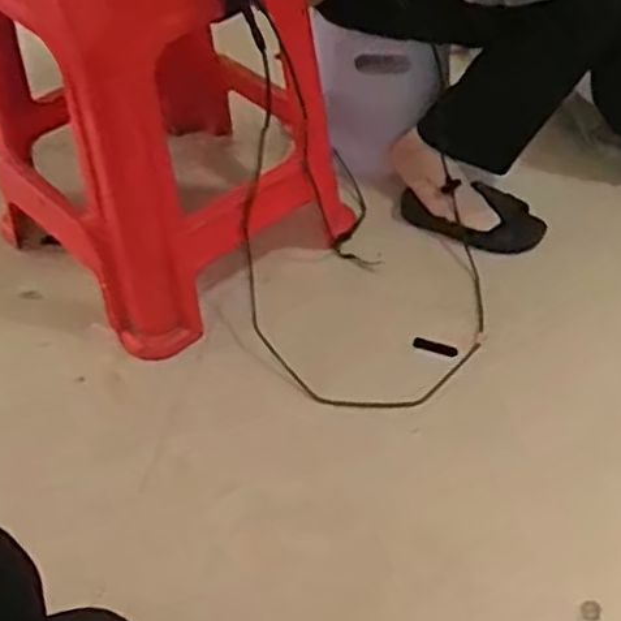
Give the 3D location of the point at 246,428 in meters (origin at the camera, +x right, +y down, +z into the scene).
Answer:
(-0.076, 0.143, 1.034)

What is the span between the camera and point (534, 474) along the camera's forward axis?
3.229 ft

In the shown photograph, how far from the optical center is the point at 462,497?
0.971 m

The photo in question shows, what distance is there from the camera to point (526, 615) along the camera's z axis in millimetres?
883

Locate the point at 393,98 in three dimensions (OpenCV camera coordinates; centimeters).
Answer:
(13.4, -34.0, 135.2)

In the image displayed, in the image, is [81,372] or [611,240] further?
[611,240]

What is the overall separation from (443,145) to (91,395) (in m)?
0.607

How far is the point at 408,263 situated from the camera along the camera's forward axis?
120.0 cm

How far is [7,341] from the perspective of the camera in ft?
3.518

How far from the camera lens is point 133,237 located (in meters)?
1.096

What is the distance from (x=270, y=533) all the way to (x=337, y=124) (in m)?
0.732

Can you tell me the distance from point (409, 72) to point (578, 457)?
25.23 inches

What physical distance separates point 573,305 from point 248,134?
21.03 inches

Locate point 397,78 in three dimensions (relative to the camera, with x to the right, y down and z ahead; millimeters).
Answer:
(135, -357, 1299)

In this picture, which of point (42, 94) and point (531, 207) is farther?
point (531, 207)

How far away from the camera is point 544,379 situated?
1072mm

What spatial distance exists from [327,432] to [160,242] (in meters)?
0.321

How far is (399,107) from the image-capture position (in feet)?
4.519

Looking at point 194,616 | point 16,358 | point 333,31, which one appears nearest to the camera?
point 194,616

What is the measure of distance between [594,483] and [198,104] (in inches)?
31.66

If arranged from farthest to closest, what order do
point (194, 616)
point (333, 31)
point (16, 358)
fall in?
point (333, 31)
point (16, 358)
point (194, 616)

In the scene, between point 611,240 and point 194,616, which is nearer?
point 194,616

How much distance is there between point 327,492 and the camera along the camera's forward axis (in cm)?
98.5
